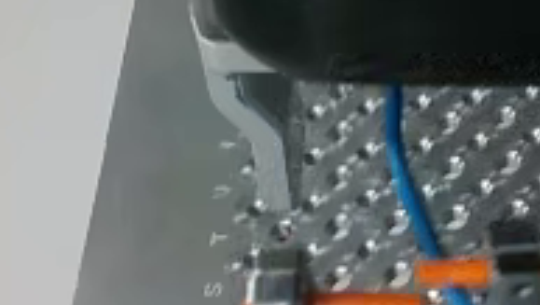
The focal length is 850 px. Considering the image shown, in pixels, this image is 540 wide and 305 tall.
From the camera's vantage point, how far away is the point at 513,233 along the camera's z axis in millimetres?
92

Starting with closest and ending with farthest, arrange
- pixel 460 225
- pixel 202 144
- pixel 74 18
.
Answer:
pixel 460 225, pixel 202 144, pixel 74 18

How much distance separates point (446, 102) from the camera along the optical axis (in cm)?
30.3

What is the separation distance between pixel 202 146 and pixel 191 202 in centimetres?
2.4

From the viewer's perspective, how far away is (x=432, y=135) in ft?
0.975

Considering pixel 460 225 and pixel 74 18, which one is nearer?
pixel 460 225

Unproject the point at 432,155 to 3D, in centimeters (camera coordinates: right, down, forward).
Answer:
(5.7, 0.1, 29.3)

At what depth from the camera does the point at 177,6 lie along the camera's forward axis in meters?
0.367

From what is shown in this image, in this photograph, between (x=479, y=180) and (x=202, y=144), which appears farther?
(x=202, y=144)

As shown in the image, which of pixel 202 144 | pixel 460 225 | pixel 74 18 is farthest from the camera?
pixel 74 18

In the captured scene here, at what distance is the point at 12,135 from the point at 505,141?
0.206 m

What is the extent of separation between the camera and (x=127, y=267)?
303 mm

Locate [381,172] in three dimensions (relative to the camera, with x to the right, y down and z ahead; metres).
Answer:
(0.039, 0.007, 0.297)

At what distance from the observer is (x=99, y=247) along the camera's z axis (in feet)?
1.020

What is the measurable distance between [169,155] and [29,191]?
0.065 metres

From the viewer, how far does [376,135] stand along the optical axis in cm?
30.6

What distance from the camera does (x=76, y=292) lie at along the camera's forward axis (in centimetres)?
30.4

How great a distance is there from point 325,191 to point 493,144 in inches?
2.41

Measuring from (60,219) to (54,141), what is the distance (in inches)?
1.49

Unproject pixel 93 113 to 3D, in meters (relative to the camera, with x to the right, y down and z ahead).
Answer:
(-0.072, -0.016, 0.365)

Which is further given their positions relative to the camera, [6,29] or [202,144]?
[6,29]

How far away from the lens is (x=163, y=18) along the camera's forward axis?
36.5 centimetres

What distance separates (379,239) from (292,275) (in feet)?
0.627
